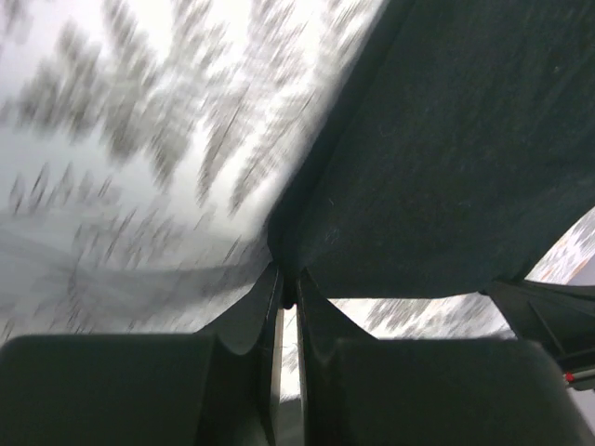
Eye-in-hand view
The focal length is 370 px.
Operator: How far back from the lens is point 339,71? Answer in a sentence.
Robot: I'd say 0.111 m.
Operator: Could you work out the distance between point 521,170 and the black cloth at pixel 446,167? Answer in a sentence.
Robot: They're about 0.070 m apart.
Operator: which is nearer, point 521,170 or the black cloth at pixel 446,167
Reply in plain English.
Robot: The black cloth at pixel 446,167, by the look of it.
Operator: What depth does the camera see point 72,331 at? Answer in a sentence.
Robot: I'd say 0.114 m.
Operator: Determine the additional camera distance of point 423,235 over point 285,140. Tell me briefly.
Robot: by 0.079 m
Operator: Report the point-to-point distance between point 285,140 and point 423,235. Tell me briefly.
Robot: About 0.112 m.
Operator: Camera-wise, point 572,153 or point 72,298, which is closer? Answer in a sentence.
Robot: Point 72,298 is closer to the camera.
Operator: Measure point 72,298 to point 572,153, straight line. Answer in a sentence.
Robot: It's about 0.277 m.
